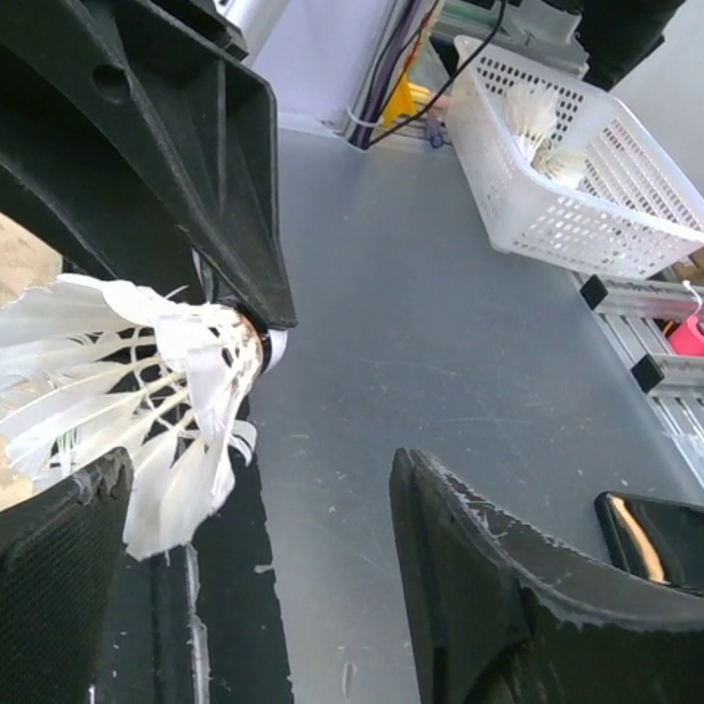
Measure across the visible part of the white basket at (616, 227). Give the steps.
Physical size ≈ 30.4 cm
Edges: (467, 70), (646, 277)
Size in pixels = sqrt((646 - 467)^2 + (277 - 70)^2) = 274 px
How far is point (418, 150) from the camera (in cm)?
79.0
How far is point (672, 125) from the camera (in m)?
2.37
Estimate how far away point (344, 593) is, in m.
0.38
